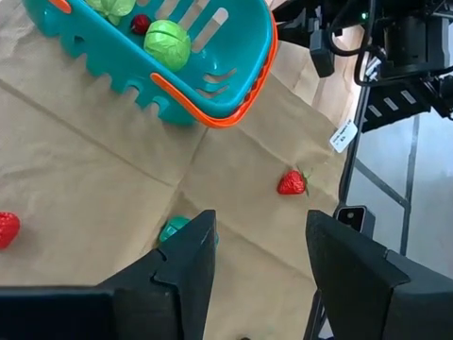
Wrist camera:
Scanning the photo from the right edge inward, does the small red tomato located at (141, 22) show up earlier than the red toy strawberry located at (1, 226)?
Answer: Yes.
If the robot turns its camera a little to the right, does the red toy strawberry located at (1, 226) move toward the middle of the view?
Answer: No.
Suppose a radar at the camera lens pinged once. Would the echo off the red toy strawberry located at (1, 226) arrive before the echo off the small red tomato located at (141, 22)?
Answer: Yes.
